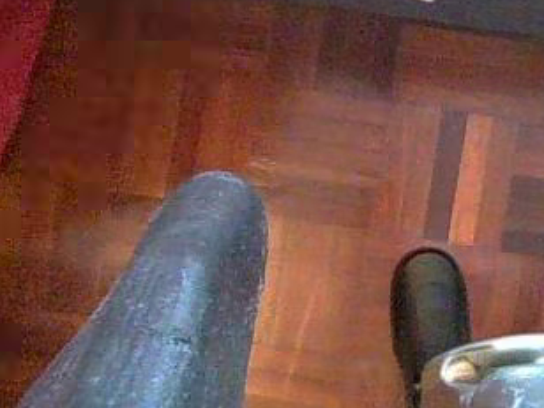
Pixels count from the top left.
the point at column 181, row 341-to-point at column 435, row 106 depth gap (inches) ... 23.7
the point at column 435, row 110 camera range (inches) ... 26.2
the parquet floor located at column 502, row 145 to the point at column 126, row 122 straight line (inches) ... 14.1
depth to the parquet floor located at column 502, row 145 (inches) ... 25.9
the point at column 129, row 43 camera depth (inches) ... 27.7
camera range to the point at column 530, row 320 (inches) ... 25.7
